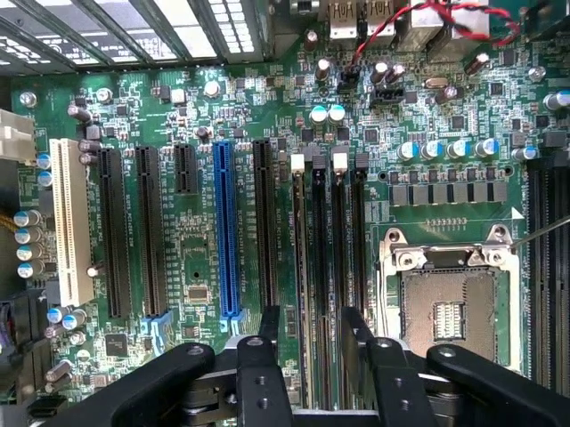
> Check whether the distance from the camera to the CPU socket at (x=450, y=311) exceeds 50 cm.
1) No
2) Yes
1
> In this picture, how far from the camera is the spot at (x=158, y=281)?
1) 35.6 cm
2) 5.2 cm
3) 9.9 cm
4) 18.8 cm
4
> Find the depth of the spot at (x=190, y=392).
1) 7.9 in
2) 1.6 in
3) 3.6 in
3
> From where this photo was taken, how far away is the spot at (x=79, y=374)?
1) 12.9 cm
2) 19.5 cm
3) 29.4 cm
2
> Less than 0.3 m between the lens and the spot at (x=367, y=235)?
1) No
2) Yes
2
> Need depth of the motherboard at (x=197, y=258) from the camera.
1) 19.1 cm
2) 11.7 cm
1
